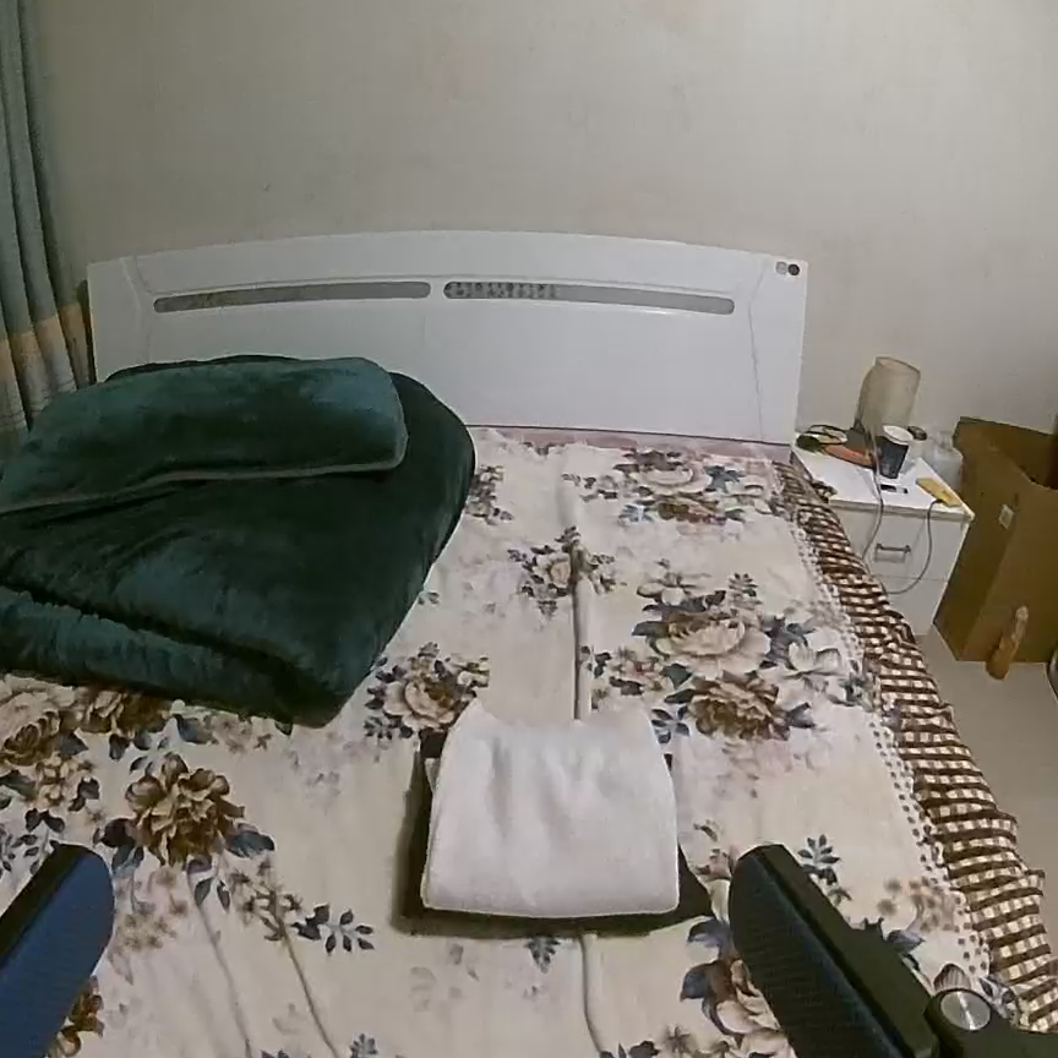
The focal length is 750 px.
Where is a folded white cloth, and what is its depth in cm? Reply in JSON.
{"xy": [550, 823], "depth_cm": 71.2}
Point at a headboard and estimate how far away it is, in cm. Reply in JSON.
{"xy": [450, 327], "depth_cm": 162.8}
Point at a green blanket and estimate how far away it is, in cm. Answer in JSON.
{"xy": [192, 547], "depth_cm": 98.4}
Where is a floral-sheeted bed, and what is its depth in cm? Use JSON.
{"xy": [364, 1025], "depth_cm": 63.2}
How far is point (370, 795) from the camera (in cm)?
86.0
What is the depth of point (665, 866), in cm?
67.0
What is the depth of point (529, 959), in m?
0.684
